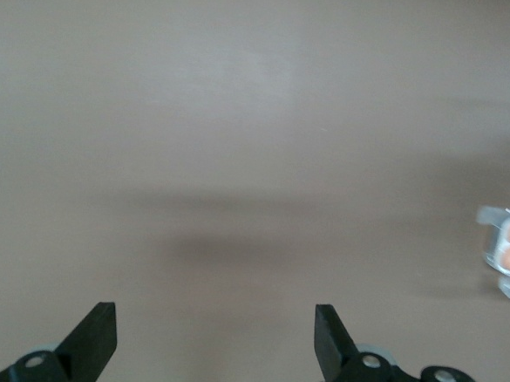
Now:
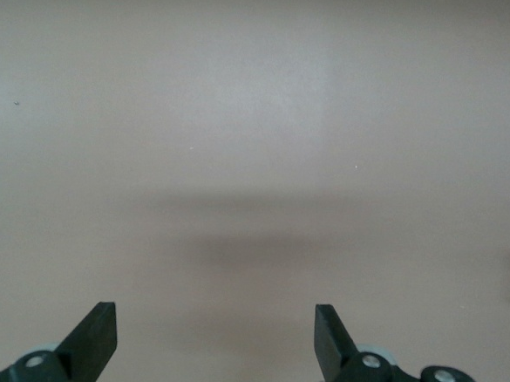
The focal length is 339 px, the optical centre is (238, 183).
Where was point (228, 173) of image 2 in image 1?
[192, 129]
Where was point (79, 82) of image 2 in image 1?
[31, 21]
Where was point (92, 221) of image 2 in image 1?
[43, 175]
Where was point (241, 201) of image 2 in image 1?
[204, 159]
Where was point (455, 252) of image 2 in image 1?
[414, 219]
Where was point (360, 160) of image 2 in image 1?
[327, 123]
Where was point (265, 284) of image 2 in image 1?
[226, 248]
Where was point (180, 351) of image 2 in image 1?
[136, 316]
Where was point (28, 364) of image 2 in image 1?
on the gripper
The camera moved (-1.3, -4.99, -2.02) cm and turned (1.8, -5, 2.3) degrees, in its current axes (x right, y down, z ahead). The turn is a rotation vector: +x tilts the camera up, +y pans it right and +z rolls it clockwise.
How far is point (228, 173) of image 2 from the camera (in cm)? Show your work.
In image 1: (192, 129)
Lens distortion: small
Without the rotation = (192, 129) rotated by (-1.8, 5, -2.3) degrees = (220, 142)
Disparity in y = 142 - 173 = -31 px
Pixels from centre = 142 - 183 = -41 px
Depth = (focal length * move down - pixels from centre * move ahead) / disparity = (339 * (-4.99) - (-41) * (-2.02)) / (-31) = (-1691.61 - 82.82) / (-31) = -1774.43 / (-31) = 57.2 cm
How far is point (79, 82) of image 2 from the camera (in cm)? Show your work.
In image 1: (31, 21)
Lens distortion: small
Without the rotation = (31, 21) rotated by (-1.8, 5, -2.3) degrees = (66, 48)
Disparity in y = 48 - 82 = -34 px
Pixels from centre = 48 - 183 = -135 px
Depth = (focal length * move down - pixels from centre * move ahead) / disparity = (339 * (-4.99) - (-135) * (-2.02)) / (-34) = (-1691.61 - 272.7) / (-34) = -1964.31 / (-34) = 57.8 cm
